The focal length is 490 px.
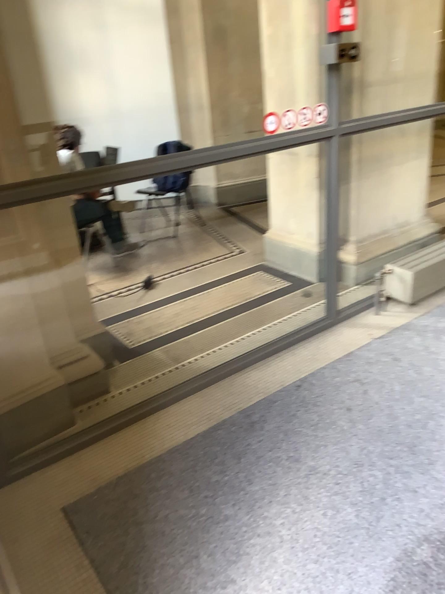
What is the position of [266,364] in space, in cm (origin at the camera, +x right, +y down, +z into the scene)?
(24, 38, 268)

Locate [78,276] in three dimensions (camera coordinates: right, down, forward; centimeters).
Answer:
(-77, -10, 261)

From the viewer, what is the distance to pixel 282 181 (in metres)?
3.70

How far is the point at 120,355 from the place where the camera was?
116 inches

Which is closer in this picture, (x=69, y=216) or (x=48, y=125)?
(x=48, y=125)

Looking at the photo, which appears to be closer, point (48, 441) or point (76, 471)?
point (76, 471)

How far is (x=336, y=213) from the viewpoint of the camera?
2799mm

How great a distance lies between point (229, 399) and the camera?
245 centimetres

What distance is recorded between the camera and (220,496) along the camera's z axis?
1879 mm

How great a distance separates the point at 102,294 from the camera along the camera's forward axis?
12.3ft

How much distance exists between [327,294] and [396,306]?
0.52 metres

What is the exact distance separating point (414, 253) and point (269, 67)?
1631mm

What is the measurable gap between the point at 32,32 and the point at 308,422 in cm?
212

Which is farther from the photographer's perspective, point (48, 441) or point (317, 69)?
point (317, 69)

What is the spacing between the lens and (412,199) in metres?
3.82

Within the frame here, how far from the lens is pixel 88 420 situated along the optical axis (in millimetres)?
2379

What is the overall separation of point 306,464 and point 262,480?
0.20 metres

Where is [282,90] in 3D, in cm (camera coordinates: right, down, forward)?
(41, -141, 339)

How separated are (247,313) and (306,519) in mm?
1693

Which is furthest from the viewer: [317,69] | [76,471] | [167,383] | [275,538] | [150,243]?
[150,243]

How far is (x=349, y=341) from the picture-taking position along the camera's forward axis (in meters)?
2.84

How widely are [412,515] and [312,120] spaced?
6.01ft

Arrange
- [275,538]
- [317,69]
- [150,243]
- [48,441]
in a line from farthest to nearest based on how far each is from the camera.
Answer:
[150,243]
[317,69]
[48,441]
[275,538]
